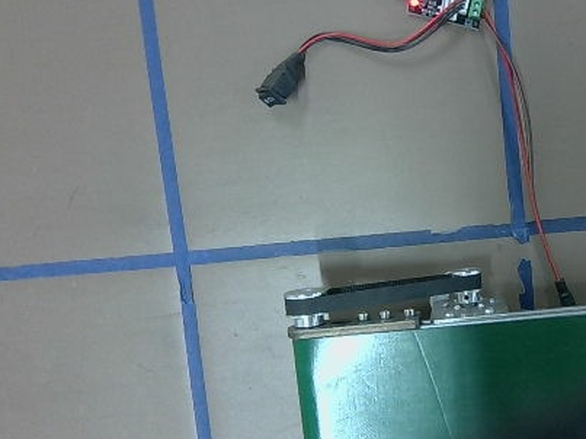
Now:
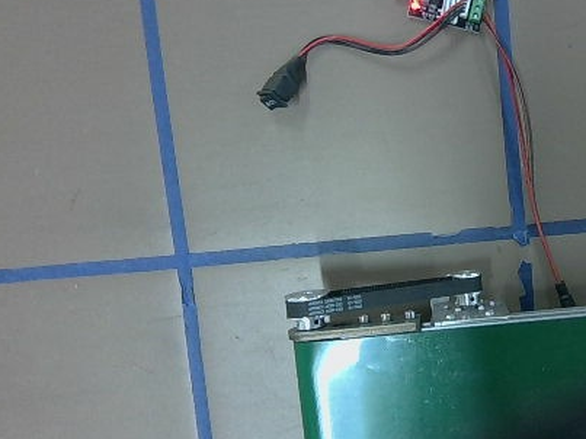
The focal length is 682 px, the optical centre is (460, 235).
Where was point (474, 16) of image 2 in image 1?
[474, 13]
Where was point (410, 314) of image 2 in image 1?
[410, 312]
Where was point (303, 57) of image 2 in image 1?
[302, 54]
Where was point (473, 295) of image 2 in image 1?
[472, 293]
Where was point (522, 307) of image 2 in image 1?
[522, 305]
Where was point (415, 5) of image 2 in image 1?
[414, 1]
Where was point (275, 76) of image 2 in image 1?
[274, 73]
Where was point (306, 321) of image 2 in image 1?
[304, 319]
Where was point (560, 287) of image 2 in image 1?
[560, 285]
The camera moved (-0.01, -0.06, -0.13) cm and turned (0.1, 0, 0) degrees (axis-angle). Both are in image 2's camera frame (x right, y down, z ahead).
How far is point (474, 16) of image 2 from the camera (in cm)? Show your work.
Match in image 1: (474, 13)
Lens distortion: small
Corrected for the turn = (474, 13) rotated by (-0.1, 0, 0) degrees = (474, 14)
Parallax in y = 14 − 16 = -2 px, too small to triangulate
Estimated depth ≈ 44.9 cm
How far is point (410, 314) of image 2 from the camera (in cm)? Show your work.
Match in image 1: (410, 312)
Lens distortion: small
Corrected for the turn = (410, 312) rotated by (-0.1, 0, 0) degrees = (410, 313)
Parallax in y = 313 − 314 = -1 px, too small to triangulate
Estimated depth ≈ 41.8 cm
